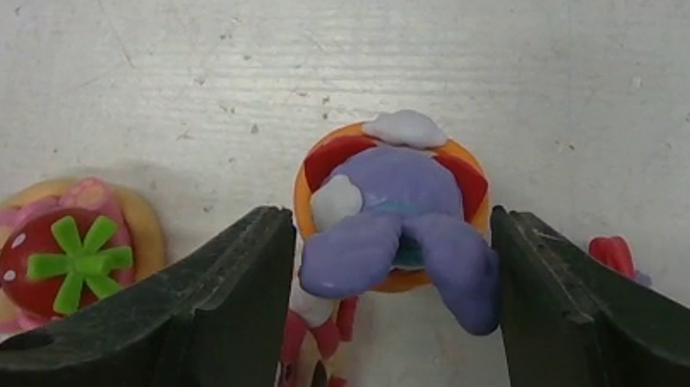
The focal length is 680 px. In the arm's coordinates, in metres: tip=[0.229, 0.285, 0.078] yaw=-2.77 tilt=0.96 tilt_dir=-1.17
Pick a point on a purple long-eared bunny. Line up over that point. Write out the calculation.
Purple long-eared bunny: pixel (389, 208)
Where the gripper would land: (382, 197)
Gap right in the image ≈ 0.001 m
Gap up in the image ≈ -0.003 m
Image right, in the arm's axes = (cos(yaw), sin(yaw)) = (cos(-2.77), sin(-2.77)) = (-0.932, -0.363)
Image up, in the arm's axes = (-sin(yaw), cos(yaw)) = (0.363, -0.932)
Move = gap right * image right + gap up * image up = 0.001 * (-0.932, -0.363) + (-0.003) * (0.363, -0.932) = (-0.002, 0.002) m
New position = tip + move = (0.229, 0.285) + (-0.002, 0.002) = (0.227, 0.287) m
Distance to move = sqrt((-0.002)^2 + 0.002^2) = 0.003 m
Lined up before moving (within 0.02 m)? 0.003 < 0.02, so yes
